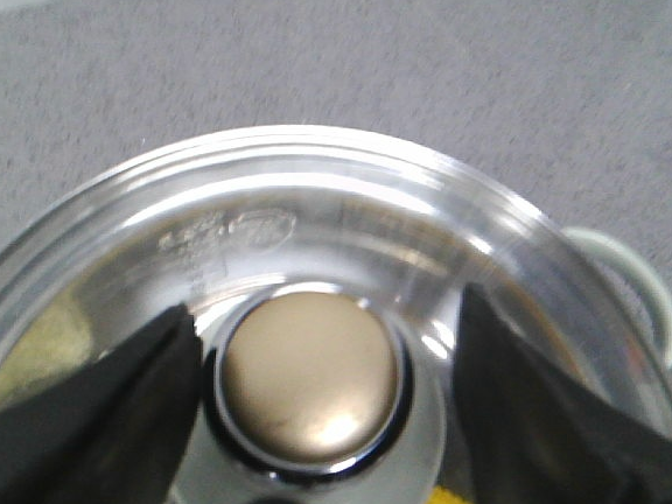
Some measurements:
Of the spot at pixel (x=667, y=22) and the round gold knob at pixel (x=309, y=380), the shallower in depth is the round gold knob at pixel (x=309, y=380).
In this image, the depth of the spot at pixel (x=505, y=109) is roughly 44.8 cm.
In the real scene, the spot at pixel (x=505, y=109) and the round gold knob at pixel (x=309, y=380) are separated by 38.3 cm, point to point.
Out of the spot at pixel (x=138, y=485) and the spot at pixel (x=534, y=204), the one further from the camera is the spot at pixel (x=534, y=204).
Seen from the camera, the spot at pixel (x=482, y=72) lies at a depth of 46.9 cm.
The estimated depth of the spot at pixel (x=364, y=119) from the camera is 43.2 cm.
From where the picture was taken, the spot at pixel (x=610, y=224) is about 39.5 cm away.
